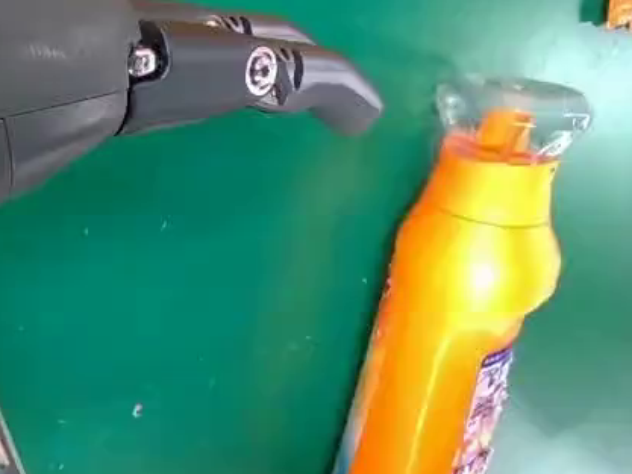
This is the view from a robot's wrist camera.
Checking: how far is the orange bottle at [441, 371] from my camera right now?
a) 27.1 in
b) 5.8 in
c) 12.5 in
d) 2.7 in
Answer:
c
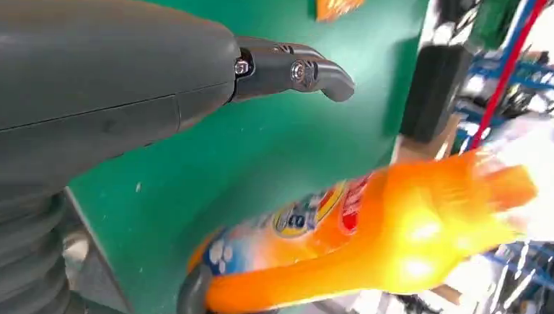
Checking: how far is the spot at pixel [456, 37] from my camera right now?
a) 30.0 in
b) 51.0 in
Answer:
a
